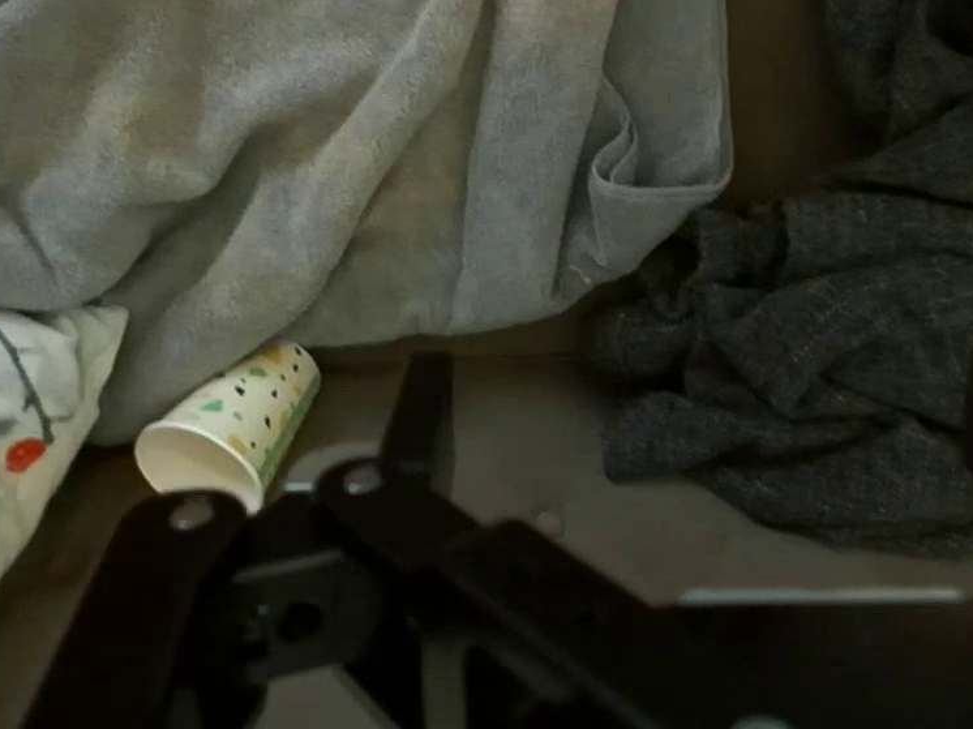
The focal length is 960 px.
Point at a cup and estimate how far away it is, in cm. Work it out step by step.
Position in the image: (248, 417)
Edge pixels: (185, 397), (288, 448)
Apparent size = √((288 − 185)² + (448 − 397)²) = 115 px
Physical size ≈ 7.3 cm
Depth = focal length × physical size ÷ apparent size = 960 × 7.3 ÷ 115 = 60.9 cm
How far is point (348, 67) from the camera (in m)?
0.576
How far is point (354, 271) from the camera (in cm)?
63.4
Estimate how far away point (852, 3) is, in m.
0.600
